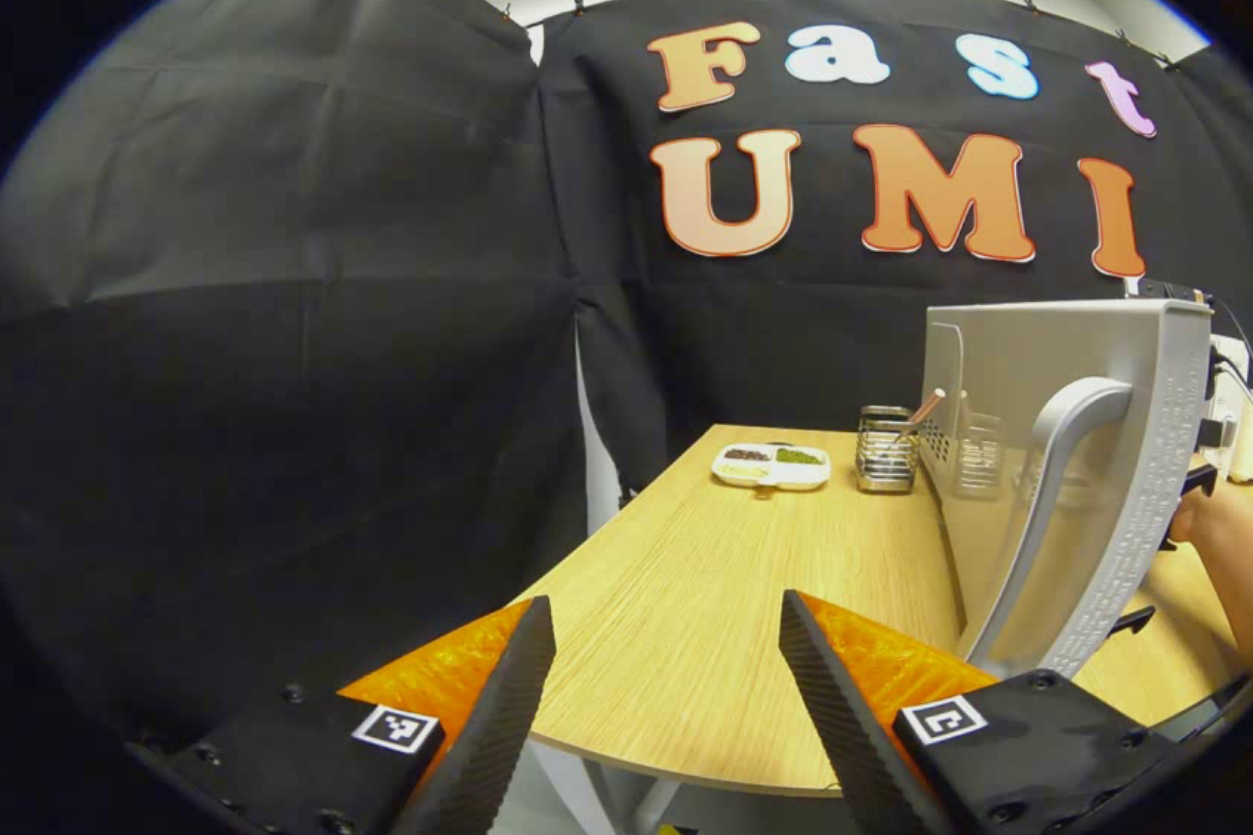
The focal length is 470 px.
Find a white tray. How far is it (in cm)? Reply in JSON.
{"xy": [742, 471], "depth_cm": 64.4}
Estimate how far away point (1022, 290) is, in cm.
68.7
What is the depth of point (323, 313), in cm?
50.1
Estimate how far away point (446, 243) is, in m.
0.696
